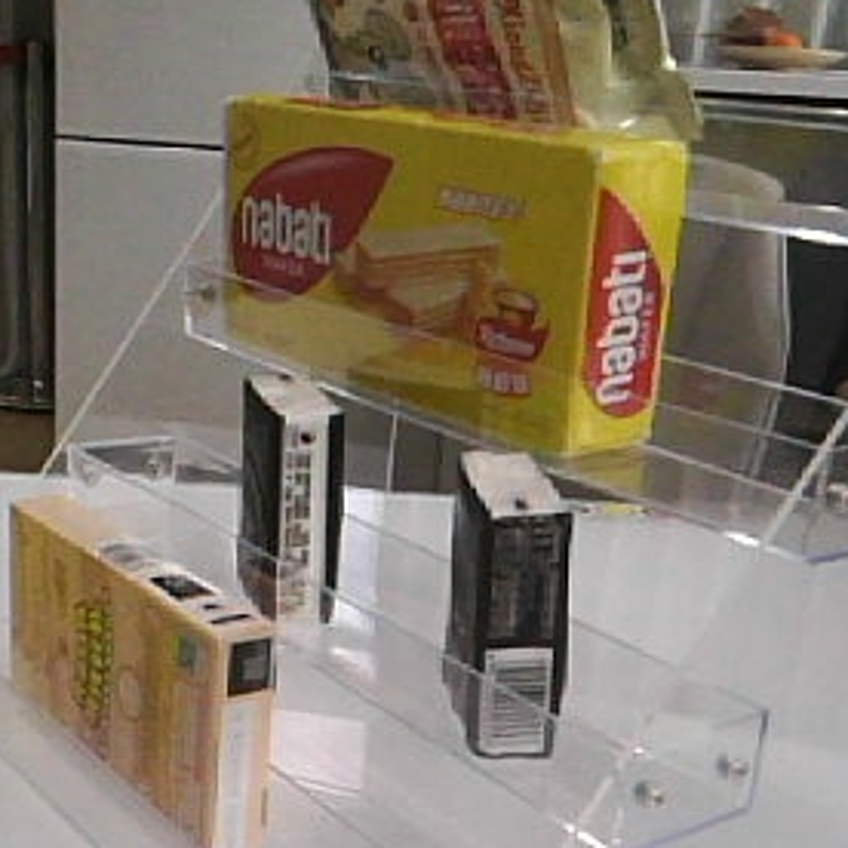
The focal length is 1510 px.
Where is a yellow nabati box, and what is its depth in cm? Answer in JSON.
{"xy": [471, 268], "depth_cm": 47.4}
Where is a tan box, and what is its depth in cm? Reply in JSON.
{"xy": [136, 655], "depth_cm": 51.6}
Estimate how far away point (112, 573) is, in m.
0.522
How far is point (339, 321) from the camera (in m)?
0.535
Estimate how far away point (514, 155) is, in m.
0.448
